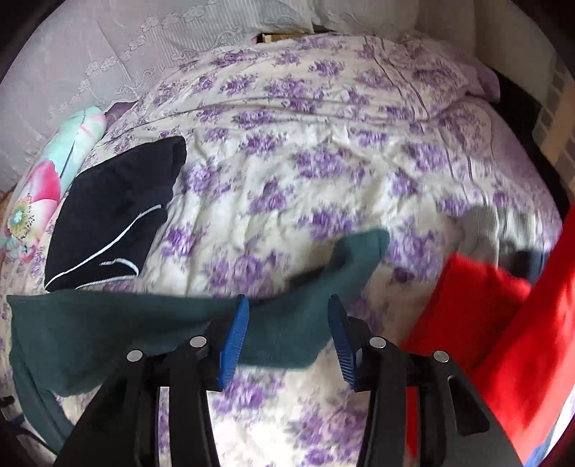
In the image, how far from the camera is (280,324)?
0.484 ft

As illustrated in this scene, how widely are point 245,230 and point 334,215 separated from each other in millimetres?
88

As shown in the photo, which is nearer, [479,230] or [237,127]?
[479,230]

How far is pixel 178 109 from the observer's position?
12.61 inches

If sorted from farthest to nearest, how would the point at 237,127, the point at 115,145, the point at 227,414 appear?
the point at 115,145, the point at 237,127, the point at 227,414

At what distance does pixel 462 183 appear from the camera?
0.221 m

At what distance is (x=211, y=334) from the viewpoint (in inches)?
3.16

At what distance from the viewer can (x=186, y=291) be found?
0.612ft

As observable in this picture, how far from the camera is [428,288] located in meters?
0.166

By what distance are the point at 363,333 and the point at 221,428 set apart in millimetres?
144

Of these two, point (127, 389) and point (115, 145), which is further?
point (115, 145)

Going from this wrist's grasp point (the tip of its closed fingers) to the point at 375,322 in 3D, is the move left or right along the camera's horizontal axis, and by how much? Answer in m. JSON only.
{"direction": "right", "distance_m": 0.068}

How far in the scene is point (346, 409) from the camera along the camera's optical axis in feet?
0.419

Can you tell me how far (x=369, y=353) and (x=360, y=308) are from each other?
3.97 inches

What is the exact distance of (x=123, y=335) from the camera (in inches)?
6.24

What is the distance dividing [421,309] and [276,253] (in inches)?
5.45

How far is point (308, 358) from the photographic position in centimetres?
14.7

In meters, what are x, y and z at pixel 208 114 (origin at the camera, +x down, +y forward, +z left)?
(-0.222, 0.312, 0.135)

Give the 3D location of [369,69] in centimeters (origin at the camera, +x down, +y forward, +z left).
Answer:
(-32.5, 29.5, -15.0)

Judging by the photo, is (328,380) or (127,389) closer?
(127,389)

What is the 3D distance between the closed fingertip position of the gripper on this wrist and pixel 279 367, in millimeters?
59

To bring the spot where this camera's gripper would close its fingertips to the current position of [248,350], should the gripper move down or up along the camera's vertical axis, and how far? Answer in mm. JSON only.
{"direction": "down", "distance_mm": 40}

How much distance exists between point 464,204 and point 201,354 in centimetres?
29.4

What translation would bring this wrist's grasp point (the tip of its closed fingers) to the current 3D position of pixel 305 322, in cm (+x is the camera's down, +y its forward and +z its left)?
(1.7, 1.8, -1.1)

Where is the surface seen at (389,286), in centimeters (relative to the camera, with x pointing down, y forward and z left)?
(3.5, 17.2, -8.6)

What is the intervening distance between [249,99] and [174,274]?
290 millimetres

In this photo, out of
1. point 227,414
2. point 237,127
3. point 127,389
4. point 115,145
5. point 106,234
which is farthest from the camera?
point 115,145
